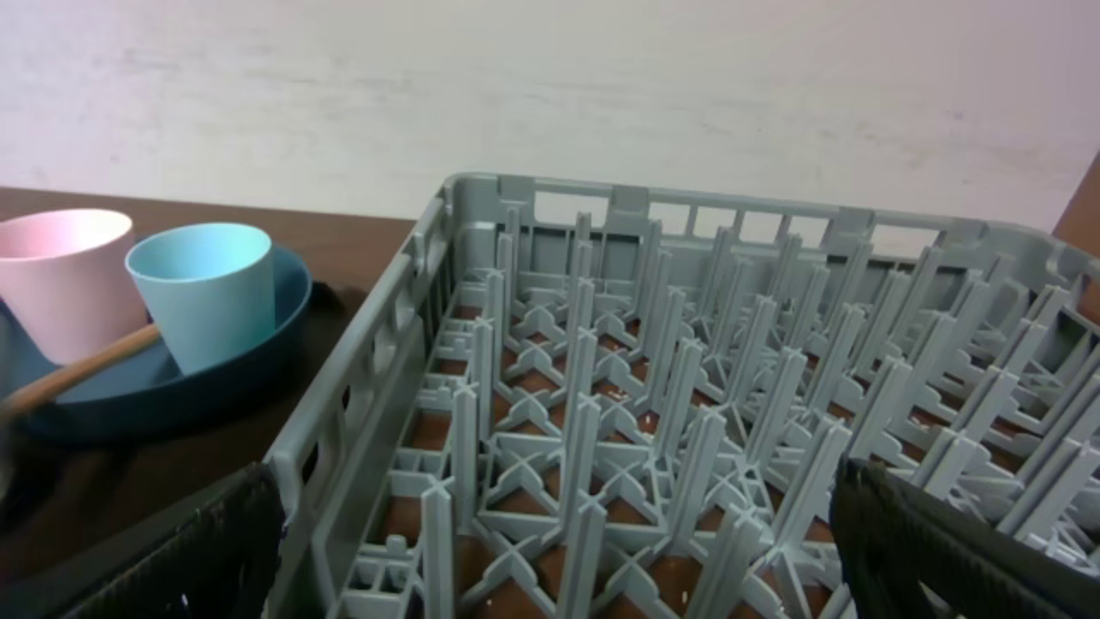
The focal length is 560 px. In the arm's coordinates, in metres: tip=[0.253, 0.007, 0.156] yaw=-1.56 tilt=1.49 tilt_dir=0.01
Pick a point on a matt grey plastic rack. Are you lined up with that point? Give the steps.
Matt grey plastic rack: pixel (475, 410)
Going straight down, the gripper lands: below the picture
Offset right in the picture ≈ -0.028 m
Offset up in the picture ≈ 0.127 m
Picture right, in the arm's axes = (cos(yaw), sin(yaw)) = (cos(-1.56), sin(-1.56)) = (0.011, -1.000)
Picture up, in the arm's axes = (-sin(yaw), cos(yaw)) = (1.000, 0.011)
Move = offset right × picture right + offset up × picture up = -0.028 × (0.011, -1.000) + 0.127 × (1.000, 0.011) = (0.127, 0.029) m
Goal = tip + move = (0.253, 0.007) + (0.127, 0.029) = (0.380, 0.036) m
Distance to move = √(0.127² + 0.029²) = 0.130 m
Lined up (within 0.02 m)? 0.130 ≥ 0.02, so no
